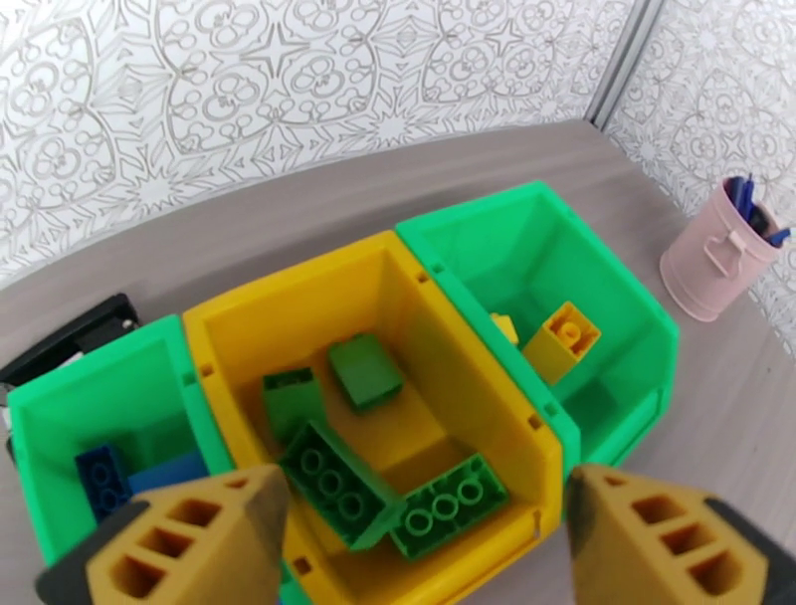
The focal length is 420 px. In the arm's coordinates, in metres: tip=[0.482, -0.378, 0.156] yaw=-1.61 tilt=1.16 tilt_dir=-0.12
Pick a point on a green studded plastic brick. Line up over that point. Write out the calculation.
Green studded plastic brick: pixel (452, 503)
Going straight down, the gripper lands at: (379, 528)
Error right in the image ~ 0.039 m
Error up in the image ~ 0.016 m
Image right, in the arm's axes = (cos(yaw), sin(yaw)) = (cos(-1.61), sin(-1.61)) = (-0.039, -0.999)
Image up, in the arm's axes = (-sin(yaw), cos(yaw)) = (0.999, -0.039)
Move = error right * image right + error up * image up = 0.039 * (-0.039, -0.999) + 0.016 * (0.999, -0.039) = (0.014, -0.040) m
Goal = tip + move = (0.482, -0.378) + (0.014, -0.040) = (0.496, -0.418) m
Distance to move = sqrt(0.014**2 + (-0.040)**2) = 0.042 m
Lined up before the move (within 0.02 m)? 0.042 >= 0.02, so no
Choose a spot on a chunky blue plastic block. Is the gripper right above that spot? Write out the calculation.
Chunky blue plastic block: pixel (189, 467)
Going straight down, the gripper lands at: (379, 528)
Error right in the image ~ -0.096 m
Error up in the image ~ 0.017 m
Image right, in the arm's axes = (cos(yaw), sin(yaw)) = (cos(-1.61), sin(-1.61)) = (-0.039, -0.999)
Image up, in the arm's axes = (-sin(yaw), cos(yaw)) = (0.999, -0.039)
Move = error right * image right + error up * image up = -0.096 * (-0.039, -0.999) + 0.017 * (0.999, -0.039) = (0.021, 0.095) m
Goal = tip + move = (0.482, -0.378) + (0.021, 0.095) = (0.503, -0.283) m
Distance to move = sqrt(0.021**2 + 0.095**2) = 0.097 m
Lined up (within 0.02 m)? 0.097 >= 0.02, so no
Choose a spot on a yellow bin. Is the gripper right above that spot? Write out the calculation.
Yellow bin: pixel (457, 408)
Going straight down, the gripper lands at: (379, 528)
Error right in the image ~ 0.040 m
Error up in the image ~ 0.067 m
Image right, in the arm's axes = (cos(yaw), sin(yaw)) = (cos(-1.61), sin(-1.61)) = (-0.039, -0.999)
Image up, in the arm's axes = (-sin(yaw), cos(yaw)) = (0.999, -0.039)
Move = error right * image right + error up * image up = 0.040 * (-0.039, -0.999) + 0.067 * (0.999, -0.039) = (0.065, -0.043) m
Goal = tip + move = (0.482, -0.378) + (0.065, -0.043) = (0.547, -0.421) m
Distance to move = sqrt(0.065**2 + (-0.043)**2) = 0.078 m
Lined up (within 0.02 m)? 0.078 >= 0.02, so no
